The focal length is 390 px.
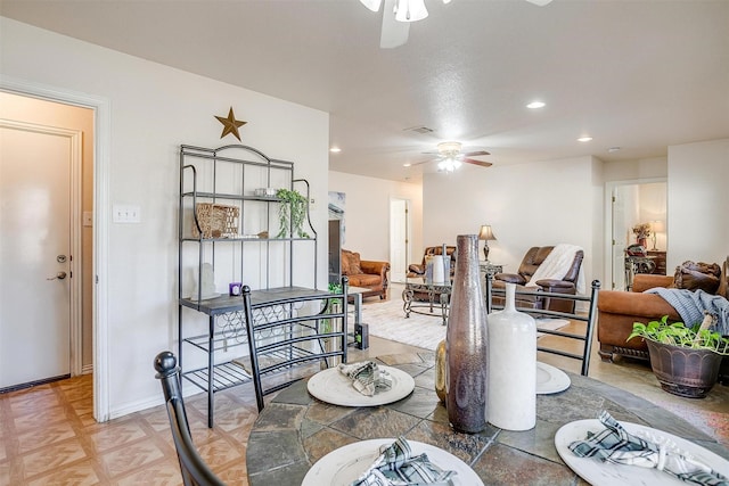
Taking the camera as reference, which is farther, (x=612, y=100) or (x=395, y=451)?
(x=612, y=100)

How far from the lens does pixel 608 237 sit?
20.6 feet

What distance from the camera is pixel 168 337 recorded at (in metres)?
2.73

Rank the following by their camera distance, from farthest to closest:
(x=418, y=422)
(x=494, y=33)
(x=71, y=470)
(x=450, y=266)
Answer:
(x=450, y=266) > (x=494, y=33) > (x=71, y=470) > (x=418, y=422)

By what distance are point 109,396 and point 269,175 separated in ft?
6.36

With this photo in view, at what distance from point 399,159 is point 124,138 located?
431 cm

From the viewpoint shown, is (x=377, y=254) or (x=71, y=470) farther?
(x=377, y=254)

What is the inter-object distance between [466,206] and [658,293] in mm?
4107

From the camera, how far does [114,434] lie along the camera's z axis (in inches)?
89.3

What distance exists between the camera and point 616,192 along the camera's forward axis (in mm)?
6410

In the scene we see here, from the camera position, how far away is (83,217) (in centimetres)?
323

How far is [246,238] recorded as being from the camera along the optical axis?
2.79m

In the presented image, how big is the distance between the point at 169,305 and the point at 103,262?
0.51 metres

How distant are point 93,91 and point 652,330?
431 cm

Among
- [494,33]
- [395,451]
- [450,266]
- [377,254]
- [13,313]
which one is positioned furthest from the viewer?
[377,254]

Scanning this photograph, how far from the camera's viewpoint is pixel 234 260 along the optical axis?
3074mm

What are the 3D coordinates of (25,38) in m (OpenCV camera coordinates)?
(-1.92, -1.16, 2.19)

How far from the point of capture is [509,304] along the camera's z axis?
91cm

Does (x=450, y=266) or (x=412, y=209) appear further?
(x=412, y=209)

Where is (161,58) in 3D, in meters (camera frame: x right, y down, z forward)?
(-1.37, -1.24, 2.60)

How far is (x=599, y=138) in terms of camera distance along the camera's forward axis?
4805 millimetres

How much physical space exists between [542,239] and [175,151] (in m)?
5.58

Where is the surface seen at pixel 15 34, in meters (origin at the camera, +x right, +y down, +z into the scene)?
(-1.95, -1.17, 2.16)
